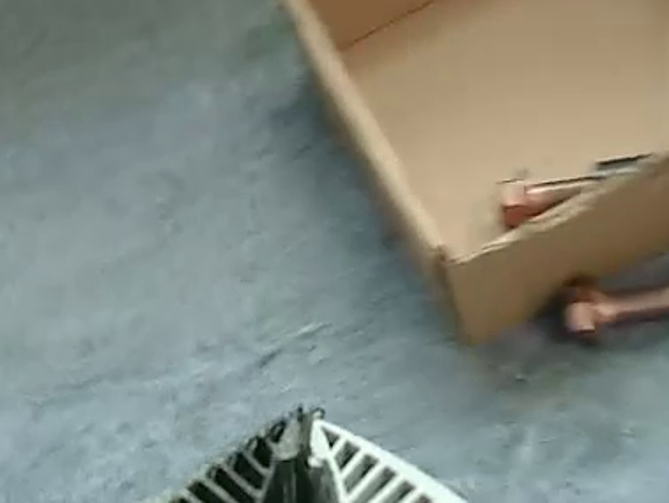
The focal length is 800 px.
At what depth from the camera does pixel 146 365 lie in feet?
0.90

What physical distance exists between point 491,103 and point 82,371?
0.17m

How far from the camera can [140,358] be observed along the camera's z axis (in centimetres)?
27.6

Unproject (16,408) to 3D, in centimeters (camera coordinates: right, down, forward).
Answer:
(-11.1, 5.5, 28.0)

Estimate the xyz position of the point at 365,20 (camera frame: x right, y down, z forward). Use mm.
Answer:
(12, -91, 323)

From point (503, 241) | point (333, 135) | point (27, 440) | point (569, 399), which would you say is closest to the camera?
point (503, 241)

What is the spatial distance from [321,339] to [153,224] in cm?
9.3

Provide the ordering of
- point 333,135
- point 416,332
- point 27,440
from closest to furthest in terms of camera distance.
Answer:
point 416,332
point 27,440
point 333,135

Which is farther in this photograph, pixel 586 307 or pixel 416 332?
pixel 416 332

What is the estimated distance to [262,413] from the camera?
24.9 centimetres

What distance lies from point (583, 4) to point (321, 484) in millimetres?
248

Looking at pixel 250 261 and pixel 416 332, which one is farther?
pixel 250 261

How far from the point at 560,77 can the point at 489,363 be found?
114mm

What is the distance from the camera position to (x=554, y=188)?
25.6cm

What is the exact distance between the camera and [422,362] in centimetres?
24.2

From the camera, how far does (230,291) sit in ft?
0.92

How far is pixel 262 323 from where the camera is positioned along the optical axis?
0.27 meters

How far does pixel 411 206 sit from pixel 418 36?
0.14 m

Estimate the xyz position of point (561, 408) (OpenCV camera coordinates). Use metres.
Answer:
(0.064, 0.044, 0.221)

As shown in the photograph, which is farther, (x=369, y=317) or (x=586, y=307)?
(x=369, y=317)

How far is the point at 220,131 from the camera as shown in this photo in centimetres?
33.0

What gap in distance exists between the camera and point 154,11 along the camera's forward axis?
39.2cm

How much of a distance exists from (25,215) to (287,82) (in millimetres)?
121
